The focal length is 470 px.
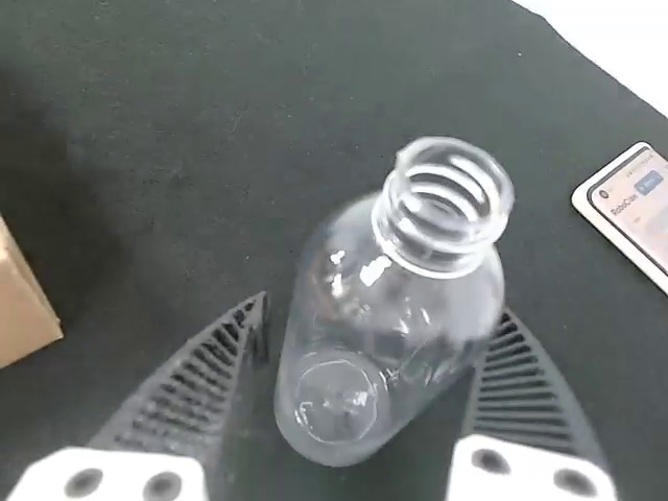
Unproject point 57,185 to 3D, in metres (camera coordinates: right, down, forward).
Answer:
(-0.105, -0.023, 0.185)

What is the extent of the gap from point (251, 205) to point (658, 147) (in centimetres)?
24.1

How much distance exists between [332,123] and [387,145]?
1.14 inches

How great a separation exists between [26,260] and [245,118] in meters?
0.108

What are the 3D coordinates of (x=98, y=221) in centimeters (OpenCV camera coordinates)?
(-8.7, -0.8, 18.0)

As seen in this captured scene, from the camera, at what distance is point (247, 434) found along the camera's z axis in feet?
0.492

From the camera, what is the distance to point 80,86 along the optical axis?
0.212m

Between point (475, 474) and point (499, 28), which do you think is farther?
point (499, 28)

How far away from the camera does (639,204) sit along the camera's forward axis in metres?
0.240

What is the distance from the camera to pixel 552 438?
0.084 metres

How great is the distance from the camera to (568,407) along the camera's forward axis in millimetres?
89

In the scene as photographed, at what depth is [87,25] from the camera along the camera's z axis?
23.1 cm

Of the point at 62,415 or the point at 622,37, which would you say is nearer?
the point at 62,415

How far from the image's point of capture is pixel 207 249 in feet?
0.598

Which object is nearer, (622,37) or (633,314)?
(633,314)

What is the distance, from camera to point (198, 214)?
190 millimetres

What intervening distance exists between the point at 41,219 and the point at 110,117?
0.186 feet
